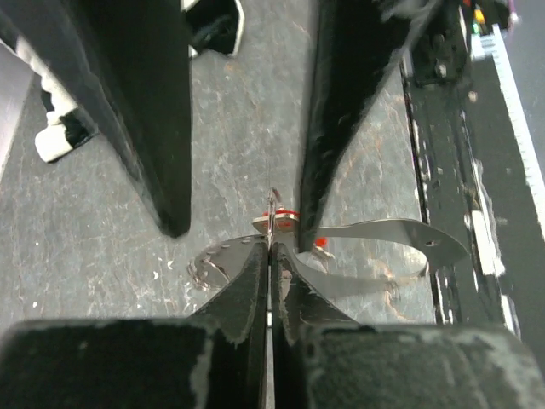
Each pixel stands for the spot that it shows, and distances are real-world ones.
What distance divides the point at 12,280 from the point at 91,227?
152mm

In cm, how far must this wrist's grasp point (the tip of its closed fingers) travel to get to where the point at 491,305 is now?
33.6

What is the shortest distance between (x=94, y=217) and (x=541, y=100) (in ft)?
2.085

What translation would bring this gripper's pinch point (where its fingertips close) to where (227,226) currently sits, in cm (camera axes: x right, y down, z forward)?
(-6.0, 1.0, 35.1)

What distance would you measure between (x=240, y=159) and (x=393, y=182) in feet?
0.706

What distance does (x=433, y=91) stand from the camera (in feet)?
1.602

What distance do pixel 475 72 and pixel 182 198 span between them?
0.501 m

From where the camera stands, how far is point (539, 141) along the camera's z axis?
42.6 cm

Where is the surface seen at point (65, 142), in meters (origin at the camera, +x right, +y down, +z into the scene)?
(-0.355, -0.106, 0.627)

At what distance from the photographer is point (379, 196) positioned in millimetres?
458

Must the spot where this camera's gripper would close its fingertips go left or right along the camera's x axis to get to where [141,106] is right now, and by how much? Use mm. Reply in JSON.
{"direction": "left", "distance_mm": 29}

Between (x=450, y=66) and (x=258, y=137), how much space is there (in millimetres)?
277

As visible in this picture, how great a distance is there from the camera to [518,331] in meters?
0.363

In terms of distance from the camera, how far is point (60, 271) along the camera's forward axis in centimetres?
55.1

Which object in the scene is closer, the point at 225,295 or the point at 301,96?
the point at 225,295

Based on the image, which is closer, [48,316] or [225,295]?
[225,295]

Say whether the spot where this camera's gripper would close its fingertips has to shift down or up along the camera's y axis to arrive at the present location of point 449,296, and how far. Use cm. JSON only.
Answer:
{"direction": "down", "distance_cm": 8.1}

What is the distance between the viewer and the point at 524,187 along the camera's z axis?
0.411 metres

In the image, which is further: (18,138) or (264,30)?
(18,138)

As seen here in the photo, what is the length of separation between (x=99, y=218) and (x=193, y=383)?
0.597 m

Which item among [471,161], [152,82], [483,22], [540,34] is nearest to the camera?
[152,82]

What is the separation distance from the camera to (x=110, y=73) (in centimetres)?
7.2

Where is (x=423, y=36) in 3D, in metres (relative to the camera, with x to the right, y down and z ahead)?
(0.211, -0.236, 0.511)

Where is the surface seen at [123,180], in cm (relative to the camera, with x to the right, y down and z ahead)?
(-23.7, -3.8, 58.3)

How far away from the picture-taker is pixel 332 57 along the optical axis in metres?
0.063

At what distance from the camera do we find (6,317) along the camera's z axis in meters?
0.547

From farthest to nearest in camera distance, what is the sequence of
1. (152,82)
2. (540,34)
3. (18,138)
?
(18,138) → (540,34) → (152,82)
